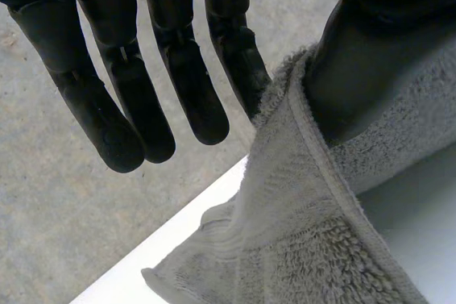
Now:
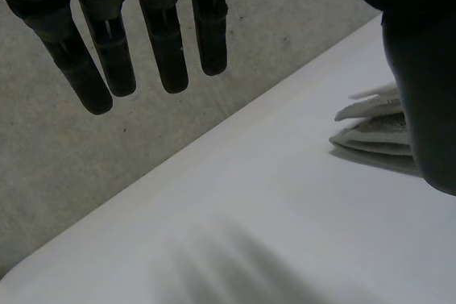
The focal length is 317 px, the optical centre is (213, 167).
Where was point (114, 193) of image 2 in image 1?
[136, 243]
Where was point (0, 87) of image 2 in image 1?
[11, 140]
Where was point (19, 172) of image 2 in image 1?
[34, 230]
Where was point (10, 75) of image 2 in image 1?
[22, 126]
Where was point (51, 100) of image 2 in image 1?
[65, 149]
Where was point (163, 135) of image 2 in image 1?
[184, 175]
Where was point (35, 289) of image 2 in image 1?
out of view
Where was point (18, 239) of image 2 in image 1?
[34, 303]
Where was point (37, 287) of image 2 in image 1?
out of view
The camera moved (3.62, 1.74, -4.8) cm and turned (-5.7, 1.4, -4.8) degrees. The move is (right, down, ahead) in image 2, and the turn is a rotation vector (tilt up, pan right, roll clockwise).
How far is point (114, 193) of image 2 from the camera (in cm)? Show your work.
In image 1: (136, 243)
Lens distortion: small
Corrected for the turn = (136, 243) rotated by (5.7, -1.4, 4.8) degrees = (124, 204)
Shift in y = 204 - 193 = 11 px
Pixels from centre = 204 - 167 = 37 px
Depth = (focal length * move down - pixels from centre * move ahead) / shift = (317 * 1.74 - 37 * (-4.8)) / 11 = (551.58 - (-177.6)) / 11 = 729.18 / 11 = 66.3 cm
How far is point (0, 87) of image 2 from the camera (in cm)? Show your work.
In image 1: (11, 140)
Lens distortion: small
Corrected for the turn = (11, 140) rotated by (5.7, -1.4, 4.8) degrees = (1, 89)
Shift in y = 89 - 87 = 2 px, too small to triangulate
Depth by eye ~ 55.4 cm
